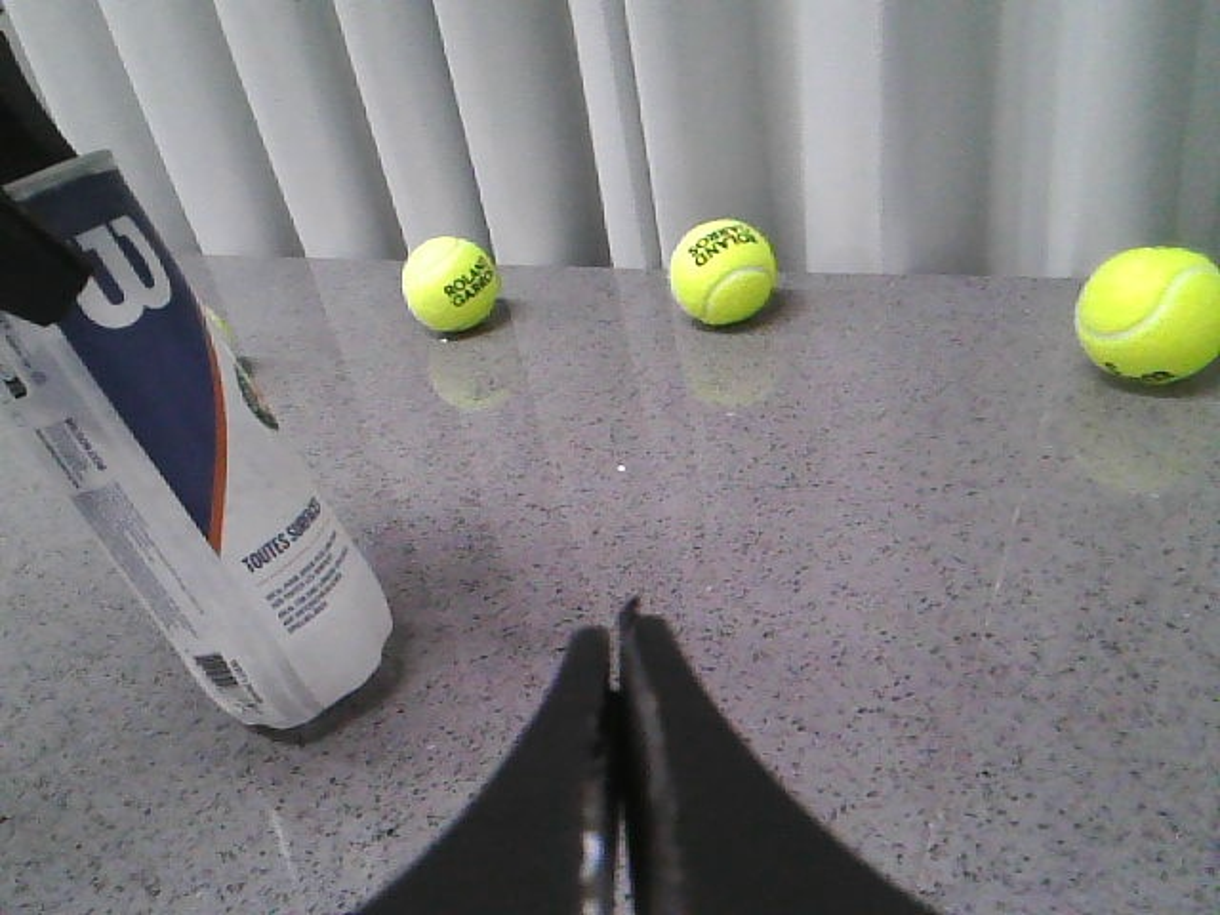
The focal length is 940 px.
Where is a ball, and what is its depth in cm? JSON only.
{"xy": [1150, 304], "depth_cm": 44.2}
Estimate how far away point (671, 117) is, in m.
0.66
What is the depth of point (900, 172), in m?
0.61
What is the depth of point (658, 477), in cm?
47.9
